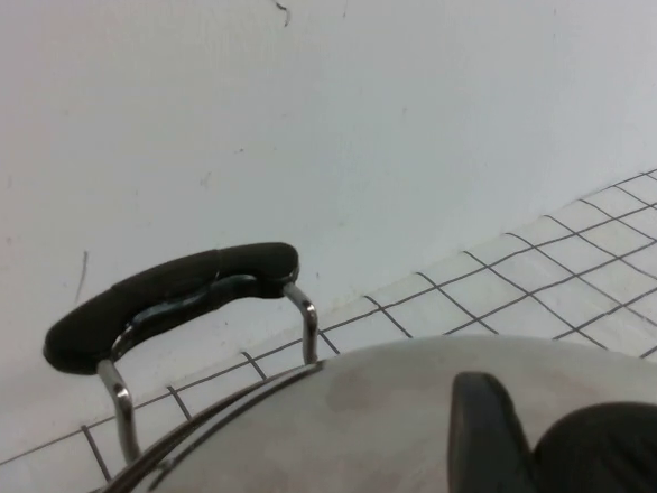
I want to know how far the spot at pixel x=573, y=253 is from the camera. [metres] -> 0.506 metres.
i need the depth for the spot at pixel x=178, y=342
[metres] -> 0.380 metres or so.
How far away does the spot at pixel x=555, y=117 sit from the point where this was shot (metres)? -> Around 0.476 metres.
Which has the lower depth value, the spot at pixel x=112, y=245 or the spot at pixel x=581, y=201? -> Closer: the spot at pixel x=112, y=245
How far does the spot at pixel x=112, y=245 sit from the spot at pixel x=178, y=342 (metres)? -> I get 0.080 metres.
